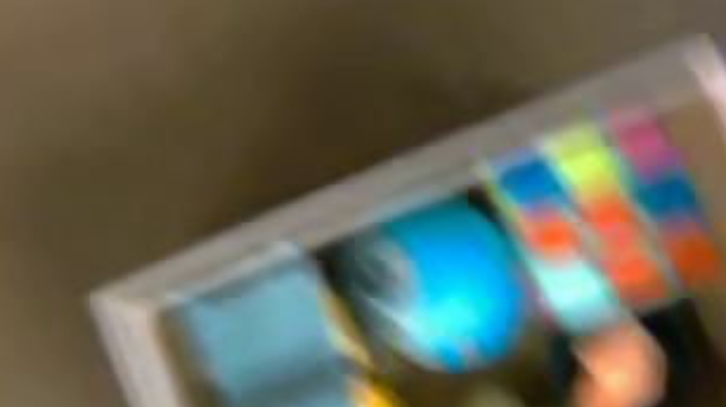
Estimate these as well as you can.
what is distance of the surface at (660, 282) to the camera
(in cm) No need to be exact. 27 cm
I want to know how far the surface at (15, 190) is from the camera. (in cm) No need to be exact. 33 cm
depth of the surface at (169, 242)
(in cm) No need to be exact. 33 cm
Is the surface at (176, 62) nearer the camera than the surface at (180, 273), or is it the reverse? the surface at (180, 273)
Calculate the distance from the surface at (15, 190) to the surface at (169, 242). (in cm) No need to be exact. 8 cm
